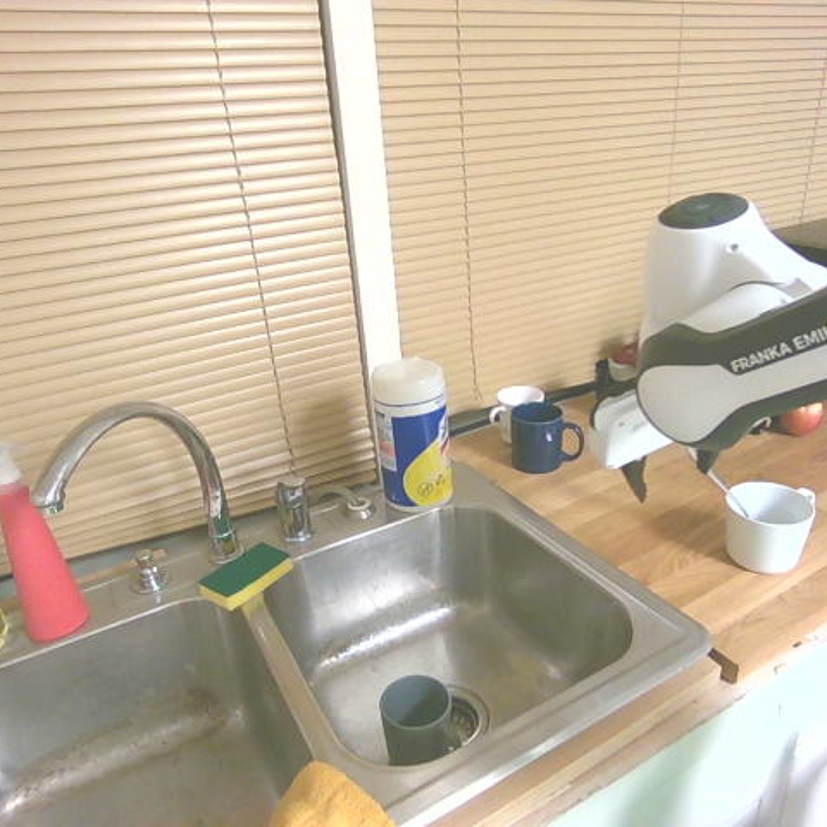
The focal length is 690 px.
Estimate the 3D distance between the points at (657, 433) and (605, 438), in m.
0.060
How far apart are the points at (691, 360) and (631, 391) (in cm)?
17.2
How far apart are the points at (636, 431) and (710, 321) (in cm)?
19.1
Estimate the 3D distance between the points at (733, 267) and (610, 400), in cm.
16.7
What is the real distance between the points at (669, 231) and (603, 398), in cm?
16.7
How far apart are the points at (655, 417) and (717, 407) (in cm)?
19.4
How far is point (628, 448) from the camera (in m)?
0.687
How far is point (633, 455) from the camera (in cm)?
69.8
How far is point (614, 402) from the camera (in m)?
0.658
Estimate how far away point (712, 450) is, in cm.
76.0
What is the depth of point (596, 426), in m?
0.673
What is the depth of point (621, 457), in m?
0.691
